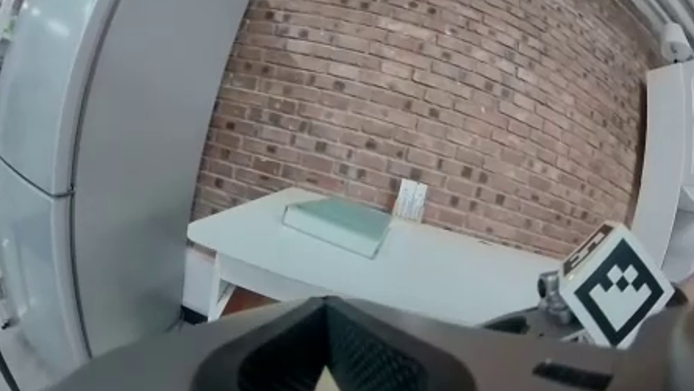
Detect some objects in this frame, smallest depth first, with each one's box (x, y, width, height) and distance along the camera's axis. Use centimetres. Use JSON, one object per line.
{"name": "green folder", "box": [283, 199, 108, 59], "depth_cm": 36.0}
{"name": "white card", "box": [392, 180, 35, 42], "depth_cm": 76.6}

